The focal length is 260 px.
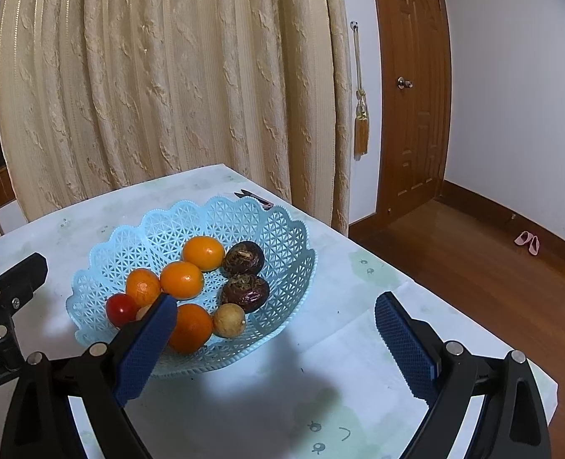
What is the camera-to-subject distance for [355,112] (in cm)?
108.3

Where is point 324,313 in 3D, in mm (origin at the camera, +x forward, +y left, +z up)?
(205, -35, -70)

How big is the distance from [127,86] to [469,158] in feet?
7.67

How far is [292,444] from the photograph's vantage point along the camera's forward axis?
11.3cm

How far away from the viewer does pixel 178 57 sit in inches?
23.84

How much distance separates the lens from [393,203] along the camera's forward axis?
1622 mm

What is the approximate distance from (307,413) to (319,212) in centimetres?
91.5

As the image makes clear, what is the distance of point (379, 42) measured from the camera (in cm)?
101.0

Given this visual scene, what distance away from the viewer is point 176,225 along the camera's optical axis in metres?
0.28

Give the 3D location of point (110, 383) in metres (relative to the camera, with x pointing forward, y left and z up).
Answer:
(0.053, 0.050, -0.046)

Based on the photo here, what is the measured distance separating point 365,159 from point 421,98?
70.6 centimetres

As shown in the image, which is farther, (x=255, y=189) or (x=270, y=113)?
(x=270, y=113)

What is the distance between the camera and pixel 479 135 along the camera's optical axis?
1532mm

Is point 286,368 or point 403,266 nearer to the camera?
point 286,368

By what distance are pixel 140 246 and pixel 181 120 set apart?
602 mm

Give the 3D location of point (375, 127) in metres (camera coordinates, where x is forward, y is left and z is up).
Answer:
(1.234, -0.498, 0.542)

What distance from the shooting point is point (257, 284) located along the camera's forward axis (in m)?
0.20

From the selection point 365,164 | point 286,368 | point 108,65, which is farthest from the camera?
point 365,164

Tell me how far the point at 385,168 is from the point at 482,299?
37.83 inches

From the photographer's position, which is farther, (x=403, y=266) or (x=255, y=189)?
(x=403, y=266)

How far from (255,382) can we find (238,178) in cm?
40.6

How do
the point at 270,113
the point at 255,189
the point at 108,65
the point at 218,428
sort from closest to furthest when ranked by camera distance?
1. the point at 218,428
2. the point at 255,189
3. the point at 108,65
4. the point at 270,113

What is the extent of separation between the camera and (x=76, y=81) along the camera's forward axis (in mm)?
465
